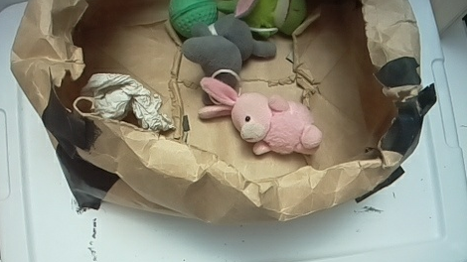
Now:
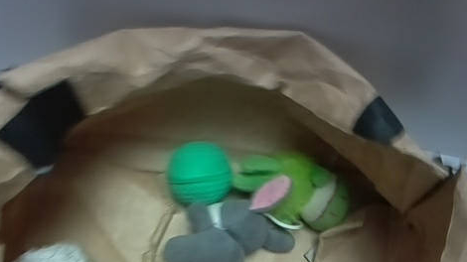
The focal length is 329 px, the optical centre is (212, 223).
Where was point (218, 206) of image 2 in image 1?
[212, 25]
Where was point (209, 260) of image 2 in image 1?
[214, 53]
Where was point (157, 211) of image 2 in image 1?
[171, 51]
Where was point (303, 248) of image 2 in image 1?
[284, 53]
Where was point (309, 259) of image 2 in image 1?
[291, 59]
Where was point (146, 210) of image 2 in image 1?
[163, 53]
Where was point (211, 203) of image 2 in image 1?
[207, 25]
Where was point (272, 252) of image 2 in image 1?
[262, 60]
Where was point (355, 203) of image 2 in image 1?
[312, 3]
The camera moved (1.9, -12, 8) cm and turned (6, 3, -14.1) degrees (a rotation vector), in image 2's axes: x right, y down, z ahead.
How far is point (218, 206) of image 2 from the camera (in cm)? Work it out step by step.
Same point in image 1: (212, 25)
Lens distortion: too large to triangulate
Depth ~ 19.4 cm
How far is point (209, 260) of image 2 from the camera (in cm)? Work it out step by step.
Same point in image 1: (214, 53)
Lens distortion: small
With the camera's turn undone = (214, 53) rotated by (-6, -3, 14.1) degrees = (233, 98)
Shift in y = 98 - 260 = -162 px
Pixels from centre = 98 - 223 = -125 px
Depth = (focal length * move down - pixels from centre * move ahead) / shift = (329 * (-12) - (-125) * 8) / (-162) = (-3948 - (-1000)) / (-162) = -2948 / (-162) = 18.2 cm
